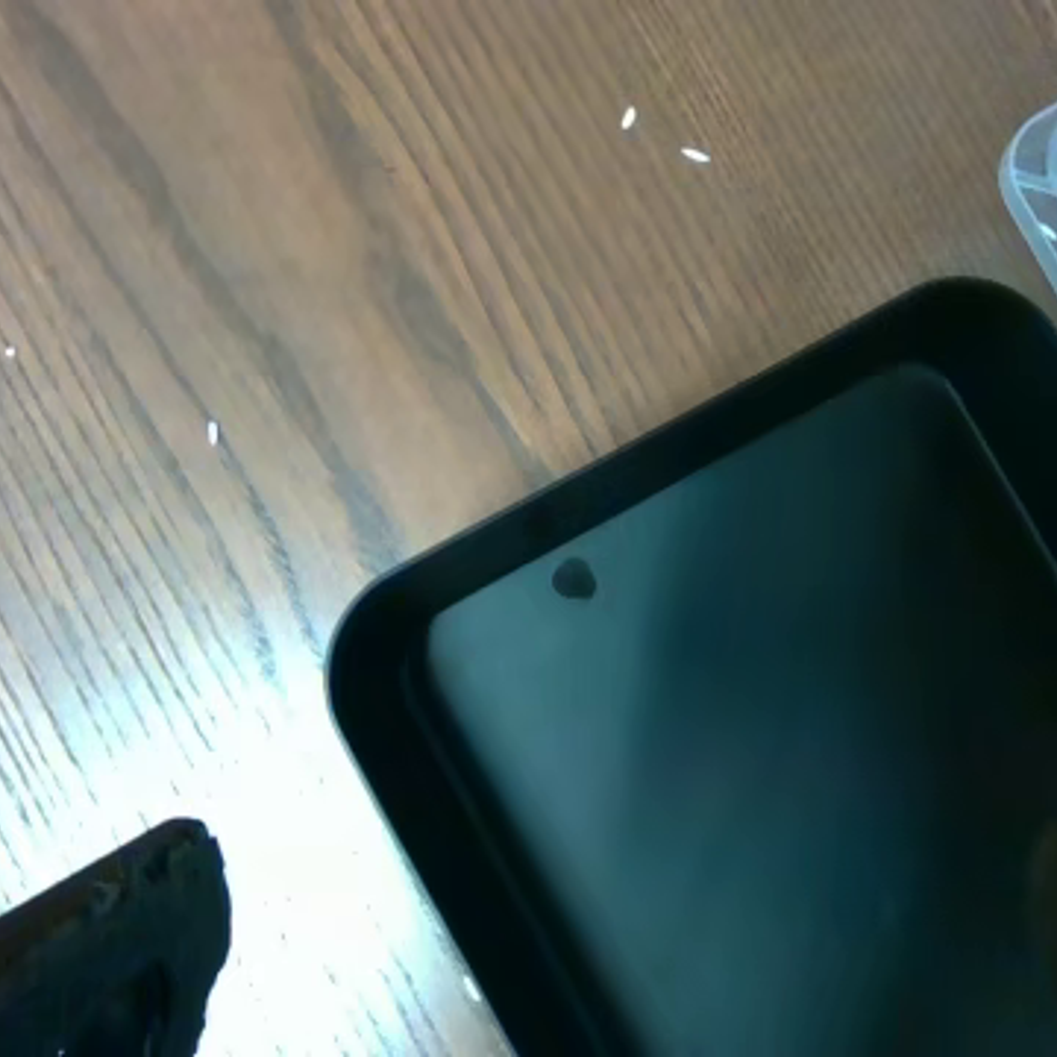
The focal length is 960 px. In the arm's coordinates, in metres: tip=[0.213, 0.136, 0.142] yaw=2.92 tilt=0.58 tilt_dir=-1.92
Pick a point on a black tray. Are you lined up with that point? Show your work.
Black tray: at (794, 647)
Spot straight below the gripper: (568, 729)
Error right in the picture ~ 0.060 m
Error up in the picture ~ 0.022 m
Picture right, in the arm's axes = (cos(yaw), sin(yaw)) = (cos(2.92), sin(2.92)) = (-0.976, 0.220)
Picture up, in the arm's axes = (-sin(yaw), cos(yaw)) = (-0.220, -0.976)
Move = error right * picture right + error up * picture up = 0.060 * (-0.976, 0.220) + 0.022 * (-0.220, -0.976) = (-0.063, -0.008) m
New position = tip + move = (0.213, 0.136) + (-0.063, -0.008) = (0.150, 0.128) m
Distance to move = sqrt((-0.063)**2 + (-0.008)**2) = 0.064 m
Lined up (within 0.02 m)? 0.064 >= 0.02, so no
